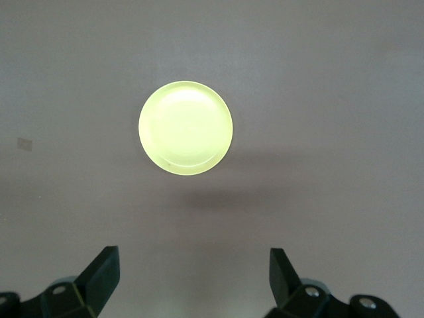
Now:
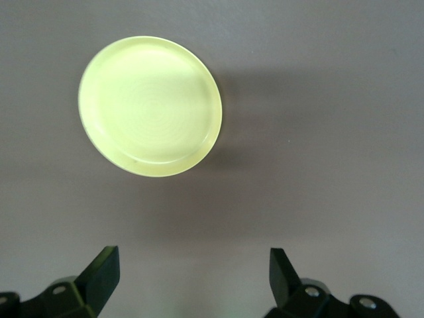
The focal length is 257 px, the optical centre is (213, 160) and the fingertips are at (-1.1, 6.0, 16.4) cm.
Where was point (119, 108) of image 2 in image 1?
[164, 125]
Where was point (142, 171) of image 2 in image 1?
[173, 170]
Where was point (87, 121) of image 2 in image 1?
[141, 133]
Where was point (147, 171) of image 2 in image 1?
[176, 171]
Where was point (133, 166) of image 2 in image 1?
[167, 167]
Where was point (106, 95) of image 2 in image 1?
[157, 116]
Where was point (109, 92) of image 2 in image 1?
[159, 114]
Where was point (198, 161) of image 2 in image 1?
[213, 165]
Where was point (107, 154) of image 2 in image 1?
[151, 156]
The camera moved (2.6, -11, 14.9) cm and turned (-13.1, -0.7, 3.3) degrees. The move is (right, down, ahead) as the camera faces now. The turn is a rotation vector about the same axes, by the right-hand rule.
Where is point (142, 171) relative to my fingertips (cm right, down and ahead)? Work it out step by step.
Match in image 1: (173, 170)
Lens distortion: small
With the camera's turn undone = (173, 170) rotated by (13.1, 0.7, -3.3) degrees = (175, 113)
Disparity in y = 113 - 171 = -58 px
Pixels from centre = 113 - 160 = -47 px
Depth = (focal length × move down - pixels from centre × move ahead) / disparity = (257 × (-11) - (-47) × 14.9) / (-58) = (-2827 - (-700.3)) / (-58) = -2126.7 / (-58) = 36.7 cm
Right of the camera = (x - centre x) × depth / focal length = (142 - 213) × 36.7 / 257 = -10.1 cm
Down from the camera = (y - centre y) × depth / focal length = (171 - 160) × 36.7 / 257 = 1.6 cm
Offset = (right, down, depth) - fingertips = (-10.1, 1.6, 36.7) - (-1.1, 6.0, 16.4) = (-9.0, -4.4, 20.3) cm
Would closing now pinch that exact spot? no
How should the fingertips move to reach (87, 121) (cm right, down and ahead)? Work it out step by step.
Match in image 1: (141, 133)
Lens distortion: small
With the camera's turn undone = (141, 133) rotated by (13.1, 0.7, -3.3) degrees = (138, 76)
Disparity in x = 138 - 87 = 51 px
Pixels from centre = 138 - 213 = -75 px
Depth = (focal length × move right - pixels from centre × move ahead) / disparity = (257 × 2.6 - (-75) × 14.9) / 51 = (668.2 - (-1117.5)) / 51 = 1785.7 / 51 = 35.0 cm
Right of the camera ≈ -17.4 cm
Down from the camera ≈ -5.3 cm
Offset = (right, down, depth) - fingertips = (-17.4, -5.3, 35.0) - (-1.1, 6.0, 16.4) = (-16.3, -11.3, 18.6) cm
Would closing now pinch that exact spot? no
